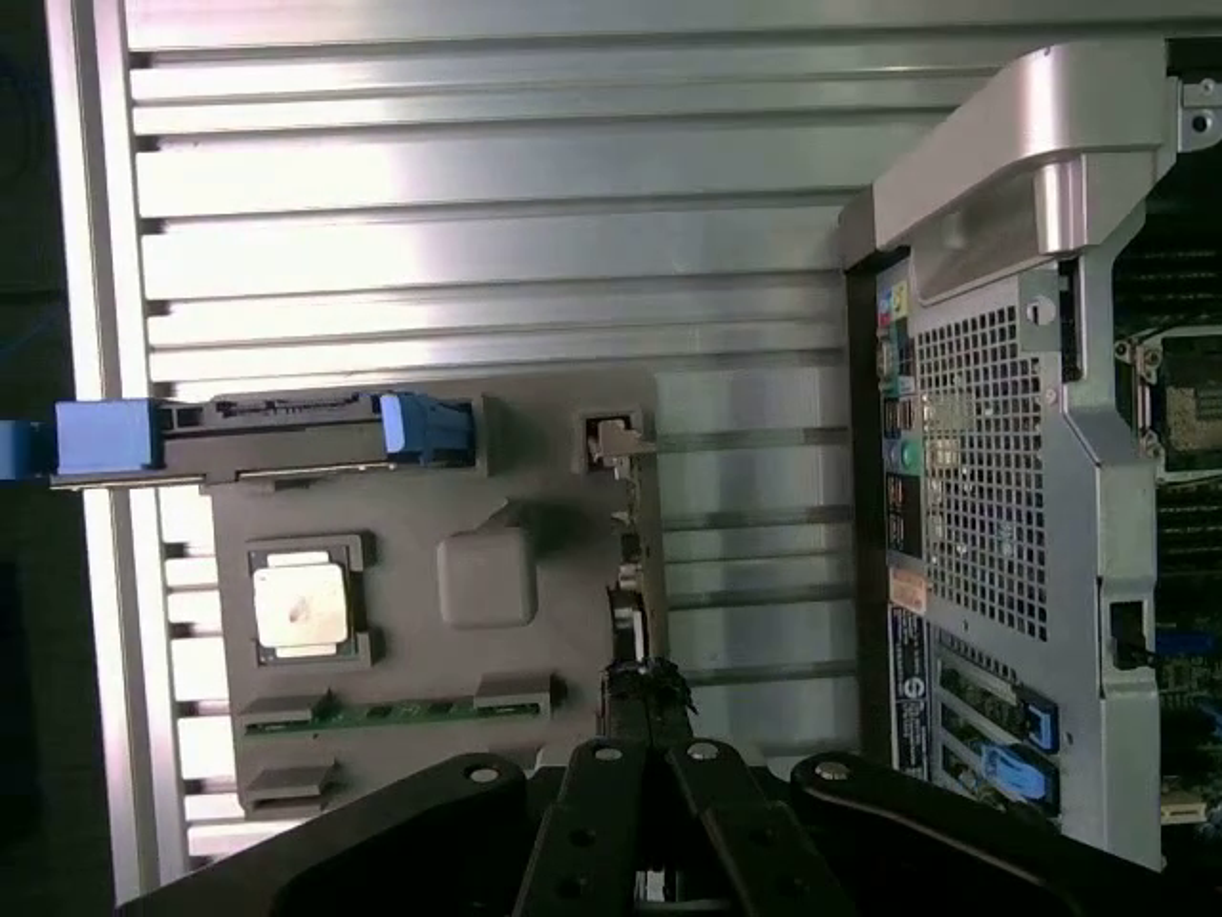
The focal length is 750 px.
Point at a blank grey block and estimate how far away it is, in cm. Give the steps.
Pixel: (485, 568)
Edge pixels: (483, 530), (490, 628)
Span in the image = √((490 - 483)² + (628 - 530)²) = 98 px
Physical span ≈ 3.0 cm
Depth = focal length · physical span / span in the image = 750 · 3.0 / 98 = 23.0 cm
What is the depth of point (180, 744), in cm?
37.5
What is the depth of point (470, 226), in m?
0.37
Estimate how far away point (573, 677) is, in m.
0.38
